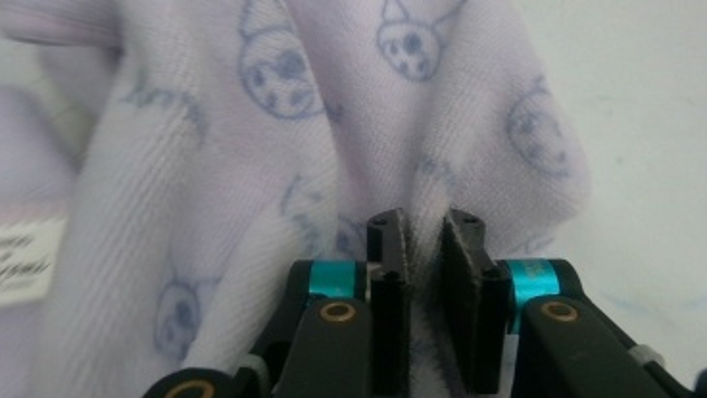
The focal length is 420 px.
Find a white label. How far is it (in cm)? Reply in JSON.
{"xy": [10, 262], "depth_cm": 10.9}
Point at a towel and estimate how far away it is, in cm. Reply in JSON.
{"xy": [260, 124], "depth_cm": 11.8}
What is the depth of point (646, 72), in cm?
15.8
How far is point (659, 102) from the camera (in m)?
0.153
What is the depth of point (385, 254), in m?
0.087
